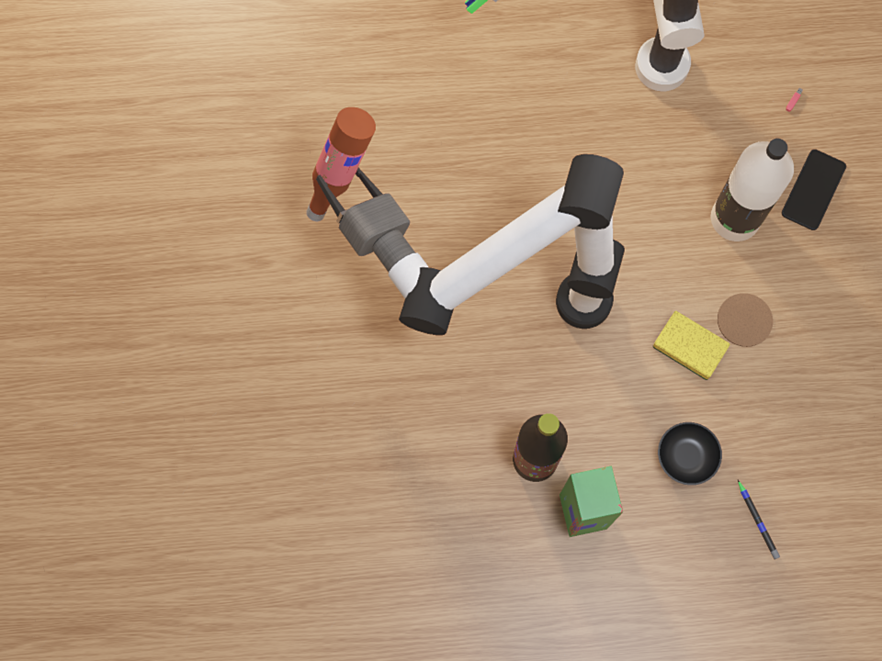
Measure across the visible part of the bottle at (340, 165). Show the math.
Actual size ≈ 5.7 cm
Edges: (320, 156), (355, 173)
Apparent size = sqrt((355 - 320)^2 + (173 - 156)^2) = 39 px
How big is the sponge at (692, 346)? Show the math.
Actual size ≈ 10.9 cm
Edges: (663, 328), (719, 362)
Apparent size = sqrt((719 - 663)^2 + (362 - 328)^2) = 66 px
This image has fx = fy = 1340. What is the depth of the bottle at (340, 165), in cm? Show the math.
Depth = focal length * actual size / apparent size = 1340 * 5.7 / 39 = 195.8 cm
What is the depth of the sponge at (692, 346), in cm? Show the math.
Depth = focal length * actual size / apparent size = 1340 * 10.9 / 66 = 221.3 cm
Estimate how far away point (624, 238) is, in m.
2.35
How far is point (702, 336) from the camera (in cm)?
227.7
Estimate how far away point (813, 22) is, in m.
2.46
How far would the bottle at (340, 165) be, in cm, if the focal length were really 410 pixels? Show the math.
Depth = focal length * actual size / apparent size = 410 * 5.7 / 39 = 59.9 cm
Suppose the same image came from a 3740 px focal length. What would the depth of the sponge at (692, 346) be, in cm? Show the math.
Depth = focal length * actual size / apparent size = 3740 * 10.9 / 66 = 617.7 cm
